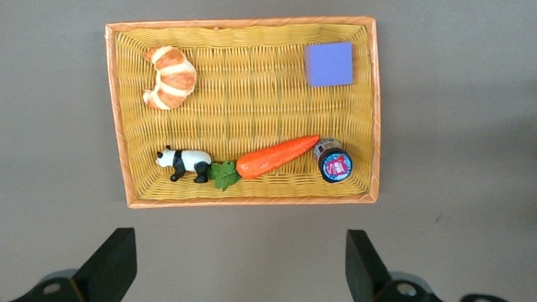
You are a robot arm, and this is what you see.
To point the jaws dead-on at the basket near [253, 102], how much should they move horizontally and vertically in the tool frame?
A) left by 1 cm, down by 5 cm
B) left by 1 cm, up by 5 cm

B)

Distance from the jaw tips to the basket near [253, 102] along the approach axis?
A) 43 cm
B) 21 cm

A)

